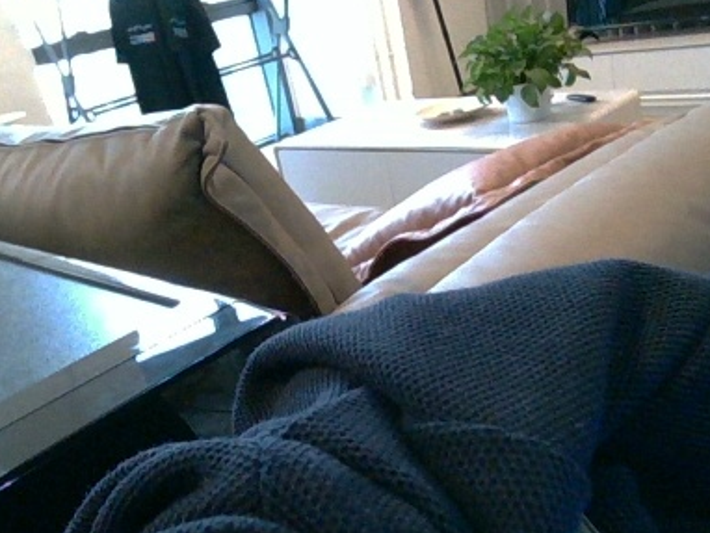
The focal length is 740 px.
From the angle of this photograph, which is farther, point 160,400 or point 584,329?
point 160,400

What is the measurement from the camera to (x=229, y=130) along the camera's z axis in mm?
684

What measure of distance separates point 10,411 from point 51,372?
36mm

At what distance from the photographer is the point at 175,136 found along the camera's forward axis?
0.671 m

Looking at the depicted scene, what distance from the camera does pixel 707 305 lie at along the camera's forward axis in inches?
3.64

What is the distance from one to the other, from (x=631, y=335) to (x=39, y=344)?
1.113 ft

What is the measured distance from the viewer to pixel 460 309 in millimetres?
88

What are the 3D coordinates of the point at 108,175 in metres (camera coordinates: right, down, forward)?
(-0.243, -0.089, 0.737)

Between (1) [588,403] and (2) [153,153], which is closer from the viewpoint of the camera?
(1) [588,403]

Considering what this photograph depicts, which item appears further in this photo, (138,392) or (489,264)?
(489,264)

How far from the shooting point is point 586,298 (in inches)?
3.52

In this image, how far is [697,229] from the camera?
0.744m

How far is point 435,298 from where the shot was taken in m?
0.091

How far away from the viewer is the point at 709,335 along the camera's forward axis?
91mm

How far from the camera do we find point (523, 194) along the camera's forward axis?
909 millimetres

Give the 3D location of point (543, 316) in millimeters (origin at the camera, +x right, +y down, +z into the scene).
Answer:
(22, 6, 87)

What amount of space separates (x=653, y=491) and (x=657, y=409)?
1.7 centimetres

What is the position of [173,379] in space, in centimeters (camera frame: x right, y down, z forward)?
(-7.2, 4.5, 29.1)

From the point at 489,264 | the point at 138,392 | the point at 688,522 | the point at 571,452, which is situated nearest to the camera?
the point at 571,452

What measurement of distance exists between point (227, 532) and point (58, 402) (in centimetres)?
25.6

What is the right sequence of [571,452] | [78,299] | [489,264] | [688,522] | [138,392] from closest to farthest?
[571,452] < [688,522] < [138,392] < [78,299] < [489,264]

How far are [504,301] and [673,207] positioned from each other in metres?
0.731

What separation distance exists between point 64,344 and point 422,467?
32.6 cm
